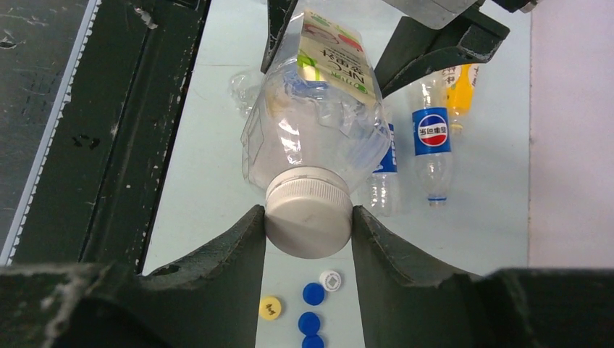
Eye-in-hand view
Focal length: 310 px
Q: A laser rangefinder at the camera fires one pulse that strikes both the blue cap at [314, 291] and the white cap at [308, 203]. Does the reflection off the blue cap at [314, 291] come back earlier?
A: no
Q: A curtain is raised over the photo from its bottom edge. Which of the blue cap at [314, 291] or the white cap at [308, 203] gets covered first?
A: the blue cap
Q: Working up from the photo's lower edge, would the white cap at [308, 203] be met later than the blue cap at [314, 291]?
A: yes
